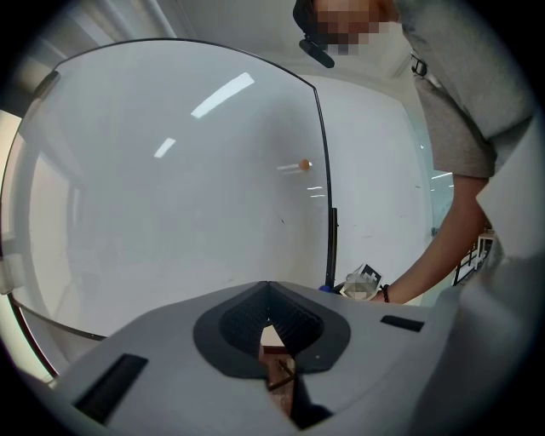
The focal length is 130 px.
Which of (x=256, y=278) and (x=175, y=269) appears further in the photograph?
(x=256, y=278)

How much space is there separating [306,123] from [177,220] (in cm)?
46.7

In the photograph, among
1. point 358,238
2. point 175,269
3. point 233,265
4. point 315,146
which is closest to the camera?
point 175,269

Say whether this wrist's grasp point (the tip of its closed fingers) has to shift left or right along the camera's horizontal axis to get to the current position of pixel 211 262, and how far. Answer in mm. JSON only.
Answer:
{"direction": "left", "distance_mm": 127}

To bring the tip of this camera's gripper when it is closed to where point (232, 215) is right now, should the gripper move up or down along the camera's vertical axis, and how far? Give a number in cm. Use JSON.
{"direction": "up", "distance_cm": 5.9}

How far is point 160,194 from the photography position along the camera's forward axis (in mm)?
186

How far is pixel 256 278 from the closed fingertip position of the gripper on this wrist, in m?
0.197

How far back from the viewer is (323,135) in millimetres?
416

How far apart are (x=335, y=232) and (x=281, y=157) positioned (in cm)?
29.9

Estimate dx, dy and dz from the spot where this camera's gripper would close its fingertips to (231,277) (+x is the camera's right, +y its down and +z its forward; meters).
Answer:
(-0.094, 0.073, 0.142)

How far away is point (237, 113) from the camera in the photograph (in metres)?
0.255

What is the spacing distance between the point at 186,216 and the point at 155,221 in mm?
58

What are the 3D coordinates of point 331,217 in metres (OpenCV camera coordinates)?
(0.203, -0.001, 0.412)

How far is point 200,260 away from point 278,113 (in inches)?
16.95

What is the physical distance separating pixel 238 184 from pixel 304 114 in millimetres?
365

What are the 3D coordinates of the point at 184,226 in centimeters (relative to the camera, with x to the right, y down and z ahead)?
(-16.0, 1.5, 20.9)

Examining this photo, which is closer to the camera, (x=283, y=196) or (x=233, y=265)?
(x=233, y=265)

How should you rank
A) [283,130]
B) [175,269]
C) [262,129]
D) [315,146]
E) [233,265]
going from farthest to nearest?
[315,146], [283,130], [262,129], [233,265], [175,269]

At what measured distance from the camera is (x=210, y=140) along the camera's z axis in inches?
9.01

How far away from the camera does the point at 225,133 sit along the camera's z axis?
243 millimetres

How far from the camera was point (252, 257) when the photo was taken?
0.908 feet

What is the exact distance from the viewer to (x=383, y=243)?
0.766 meters

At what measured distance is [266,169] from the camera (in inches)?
11.60

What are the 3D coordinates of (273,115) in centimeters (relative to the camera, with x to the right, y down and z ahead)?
(0.5, -29.2, 30.8)

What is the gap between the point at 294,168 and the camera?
33.8 centimetres

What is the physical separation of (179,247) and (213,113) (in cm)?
29.4
